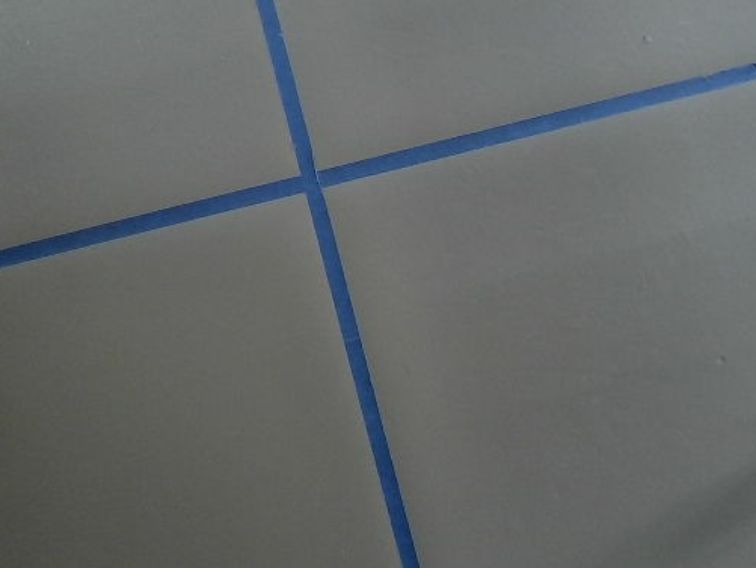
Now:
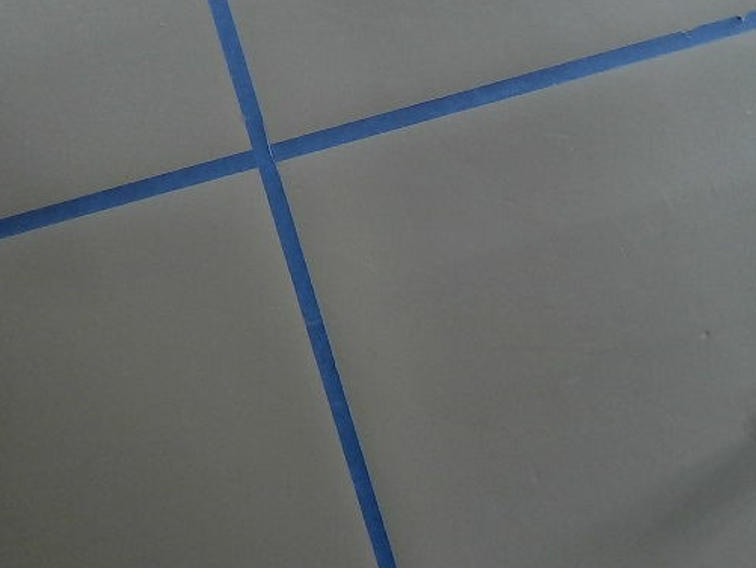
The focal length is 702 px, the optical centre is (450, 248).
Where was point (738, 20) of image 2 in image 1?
[755, 67]
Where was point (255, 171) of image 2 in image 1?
[302, 195]
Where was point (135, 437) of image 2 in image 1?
[179, 444]
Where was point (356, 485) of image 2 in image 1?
[387, 496]
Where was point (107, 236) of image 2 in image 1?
[162, 253]
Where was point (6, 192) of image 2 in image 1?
[70, 209]
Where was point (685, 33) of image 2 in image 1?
[706, 78]
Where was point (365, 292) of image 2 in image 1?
[401, 311]
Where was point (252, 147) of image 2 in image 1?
[300, 173]
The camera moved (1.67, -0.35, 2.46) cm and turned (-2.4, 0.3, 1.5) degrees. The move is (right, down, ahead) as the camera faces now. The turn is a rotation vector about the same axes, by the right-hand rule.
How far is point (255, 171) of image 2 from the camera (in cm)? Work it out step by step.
Match in image 1: (302, 195)
Lens distortion: small
Without the rotation = (302, 195) rotated by (2.4, -0.3, -1.5) degrees = (296, 169)
Parallax in x = 296 - 255 = 41 px
Pixels from centre = 296 - 450 = -154 px
Depth = (focal length × move right - pixels from centre × move ahead) / parallax = (702 × 1.67 - (-154) × 2.46) / 41 = (1172.34 - (-378.84)) / 41 = 1551.18 / 41 = 37.8 cm
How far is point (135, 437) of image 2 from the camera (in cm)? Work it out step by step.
Match in image 1: (179, 444)
Lens distortion: small
Without the rotation = (179, 444) rotated by (2.4, -0.3, -1.5) degrees = (183, 420)
Parallax in x = 183 - 135 = 48 px
Pixels from centre = 183 - 450 = -267 px
Depth = (focal length × move right - pixels from centre × move ahead) / parallax = (702 × 1.67 - (-267) × 2.46) / 48 = (1172.34 - (-656.82)) / 48 = 1829.16 / 48 = 38.1 cm
